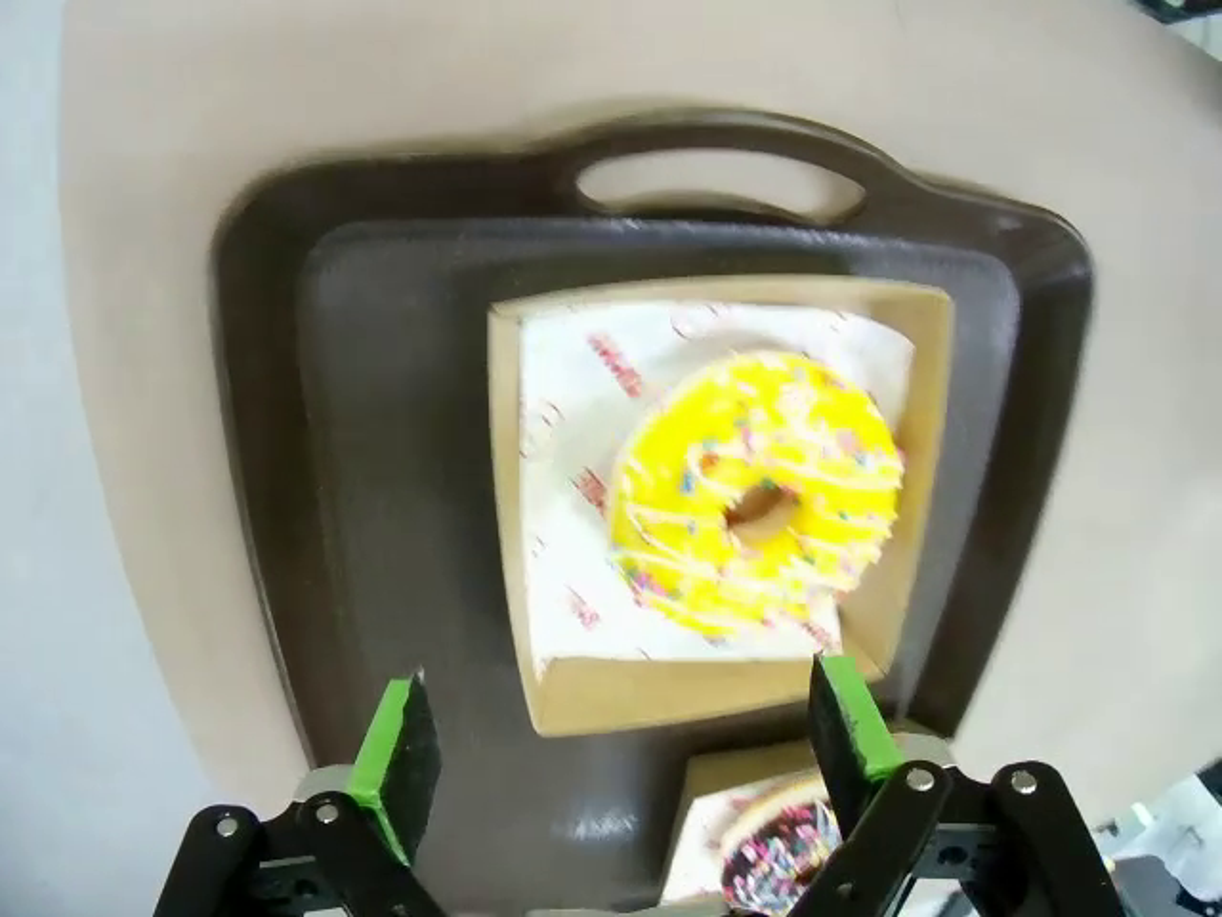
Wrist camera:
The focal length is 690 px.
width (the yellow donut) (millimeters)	94
